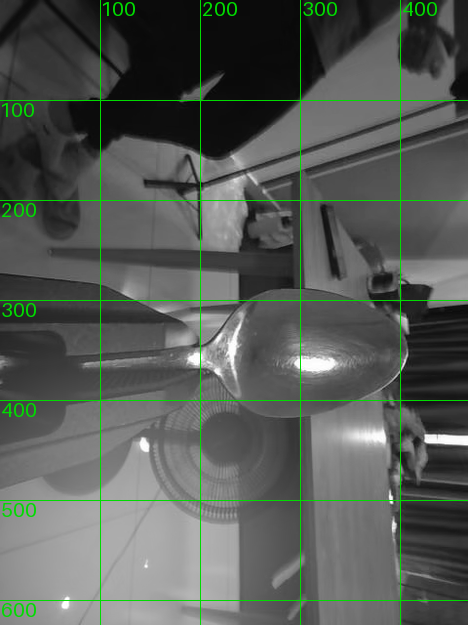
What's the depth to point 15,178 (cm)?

88.5

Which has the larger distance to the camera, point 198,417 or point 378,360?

point 198,417

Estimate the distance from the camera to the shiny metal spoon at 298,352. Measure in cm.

12.1

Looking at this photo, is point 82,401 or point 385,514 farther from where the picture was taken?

point 385,514

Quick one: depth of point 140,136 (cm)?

93.0

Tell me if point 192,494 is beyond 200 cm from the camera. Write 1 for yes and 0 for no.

0

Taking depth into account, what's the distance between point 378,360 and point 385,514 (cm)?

96.4

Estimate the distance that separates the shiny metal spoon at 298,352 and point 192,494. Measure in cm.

75.7

